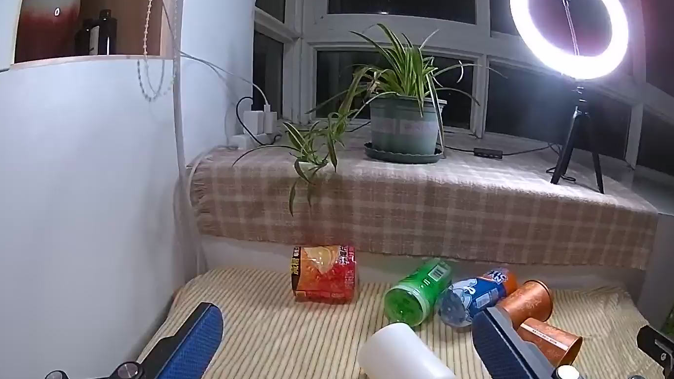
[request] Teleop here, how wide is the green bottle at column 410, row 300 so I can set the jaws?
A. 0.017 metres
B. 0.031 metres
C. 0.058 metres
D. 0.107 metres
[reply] C
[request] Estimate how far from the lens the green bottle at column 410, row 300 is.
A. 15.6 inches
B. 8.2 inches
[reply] A
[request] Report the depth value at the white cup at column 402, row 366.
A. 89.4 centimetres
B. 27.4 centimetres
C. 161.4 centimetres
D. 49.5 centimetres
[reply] B
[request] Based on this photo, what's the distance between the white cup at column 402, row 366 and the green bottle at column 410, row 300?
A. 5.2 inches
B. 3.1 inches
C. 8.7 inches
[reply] A
